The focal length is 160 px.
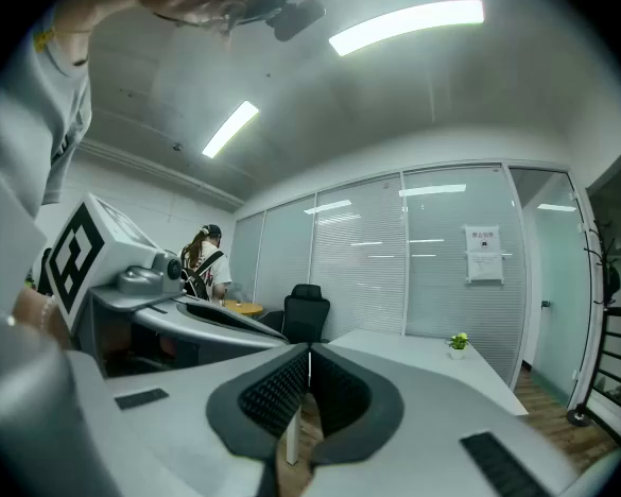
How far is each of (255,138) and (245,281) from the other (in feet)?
8.35

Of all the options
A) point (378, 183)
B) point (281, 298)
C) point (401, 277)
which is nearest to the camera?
point (401, 277)

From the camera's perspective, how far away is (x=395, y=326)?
47.51 inches

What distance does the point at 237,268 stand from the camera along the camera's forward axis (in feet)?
9.47

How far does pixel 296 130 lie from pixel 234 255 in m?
2.56

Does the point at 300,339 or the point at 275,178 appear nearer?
the point at 300,339

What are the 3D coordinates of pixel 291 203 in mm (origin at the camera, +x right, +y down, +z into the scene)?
(-285, -676, 2362)

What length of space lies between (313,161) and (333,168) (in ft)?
1.44

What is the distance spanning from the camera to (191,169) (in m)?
2.73

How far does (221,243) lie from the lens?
122.88 inches

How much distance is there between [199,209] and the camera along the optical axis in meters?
2.92

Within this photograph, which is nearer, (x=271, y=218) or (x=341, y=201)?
(x=341, y=201)

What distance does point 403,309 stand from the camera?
1.20 m

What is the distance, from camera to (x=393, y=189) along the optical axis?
4.959 feet

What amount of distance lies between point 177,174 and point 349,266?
3165 millimetres

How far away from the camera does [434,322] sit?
3.400ft

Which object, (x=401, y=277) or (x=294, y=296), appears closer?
(x=401, y=277)

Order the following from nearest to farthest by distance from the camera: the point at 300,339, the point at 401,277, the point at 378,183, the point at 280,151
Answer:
the point at 401,277, the point at 300,339, the point at 378,183, the point at 280,151

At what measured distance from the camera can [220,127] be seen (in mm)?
1593

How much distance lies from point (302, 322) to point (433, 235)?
1515mm

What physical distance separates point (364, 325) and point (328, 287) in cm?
54.6

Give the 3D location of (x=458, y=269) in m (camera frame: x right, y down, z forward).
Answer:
(1.208, 0.148, 1.026)

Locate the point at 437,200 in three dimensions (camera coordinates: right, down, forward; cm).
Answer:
(117.3, -46.9, 123.4)
